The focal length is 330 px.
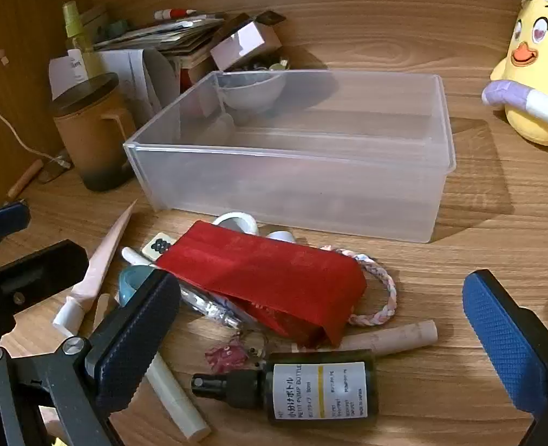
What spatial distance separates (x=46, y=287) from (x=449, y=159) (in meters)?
0.221

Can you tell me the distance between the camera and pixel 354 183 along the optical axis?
0.211 metres

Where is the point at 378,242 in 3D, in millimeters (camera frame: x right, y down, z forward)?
(78, 15, 243)

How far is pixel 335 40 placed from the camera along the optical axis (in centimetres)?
39.7

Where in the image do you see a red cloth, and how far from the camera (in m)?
[267, 275], 0.197 m

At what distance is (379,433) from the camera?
14.7 cm

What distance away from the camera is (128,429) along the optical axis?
167 millimetres

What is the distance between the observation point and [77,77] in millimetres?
346

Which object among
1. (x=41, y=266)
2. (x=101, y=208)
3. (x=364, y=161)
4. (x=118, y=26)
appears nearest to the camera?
(x=41, y=266)

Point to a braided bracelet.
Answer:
[380,291]

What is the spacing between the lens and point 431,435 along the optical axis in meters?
0.137

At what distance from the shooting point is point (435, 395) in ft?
0.503

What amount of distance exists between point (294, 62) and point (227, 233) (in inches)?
12.32

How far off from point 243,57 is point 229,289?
1.004 feet

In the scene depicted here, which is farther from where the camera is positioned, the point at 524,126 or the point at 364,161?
the point at 524,126

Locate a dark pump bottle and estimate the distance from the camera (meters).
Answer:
(316, 386), 0.138 meters

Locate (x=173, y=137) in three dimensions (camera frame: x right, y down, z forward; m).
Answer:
(-0.101, -0.082, 0.314)

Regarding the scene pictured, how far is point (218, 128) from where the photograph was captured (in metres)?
0.383

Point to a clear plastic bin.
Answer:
(294, 155)

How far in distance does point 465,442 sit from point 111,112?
1.275 feet

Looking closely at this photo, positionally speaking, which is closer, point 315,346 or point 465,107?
point 315,346
